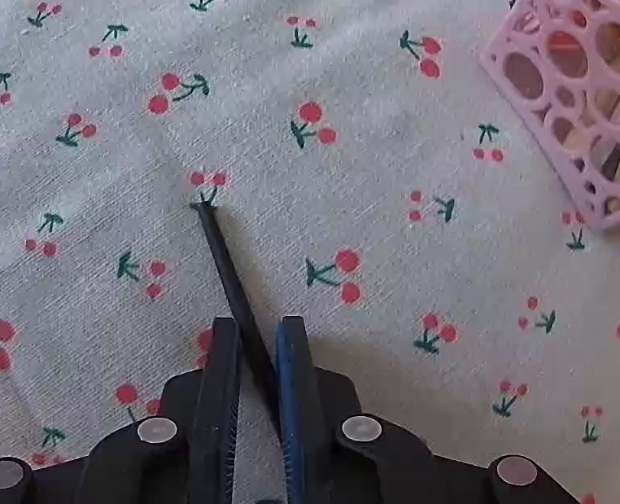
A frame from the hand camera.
Prompt: Need depth of point 480,437 from the camera. Tell me briefly.
Response: Estimated at 12.8 cm.

Prompt: Point 290,402 to point 386,13, how far? Tell me briefly.
Response: Somewhere around 12.0 cm.

Prompt: Do you think point 290,402 or point 386,13 is closer to the camera? Tell me briefly.
Response: Point 290,402.

Prompt: what is distance of point 182,248 to the camera
Tell me briefly.
Response: Close to 12.9 cm.

Prompt: what is distance of point 516,444 to the camera
Answer in a sentence.
Response: The camera is 12.9 cm from point 516,444.

Prompt: Tell me the distance from the viewpoint to point 451,72. Answer in a sentence.
Response: Point 451,72 sits about 14.4 cm away.

Prompt: i need the depth for point 582,252
Answer in a sentence.
Response: It's about 13.9 cm away.

